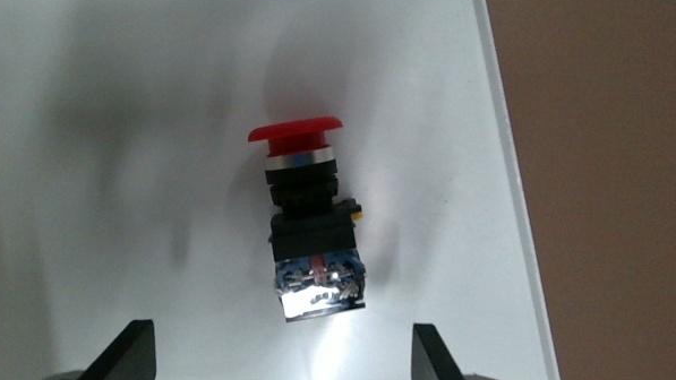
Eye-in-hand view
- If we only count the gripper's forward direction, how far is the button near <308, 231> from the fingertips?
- 1.2 cm
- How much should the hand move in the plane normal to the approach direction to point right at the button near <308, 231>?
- 0.8 cm right and 3.7 cm up
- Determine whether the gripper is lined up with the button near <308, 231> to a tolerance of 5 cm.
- yes
